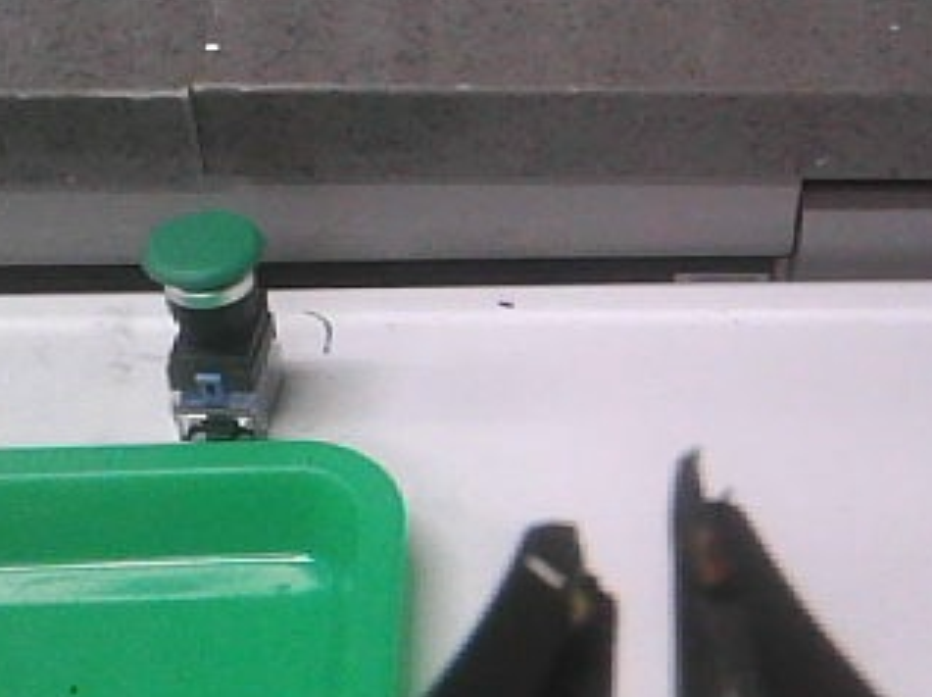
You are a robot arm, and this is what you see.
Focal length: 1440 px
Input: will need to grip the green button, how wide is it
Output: approximately 3.6 cm
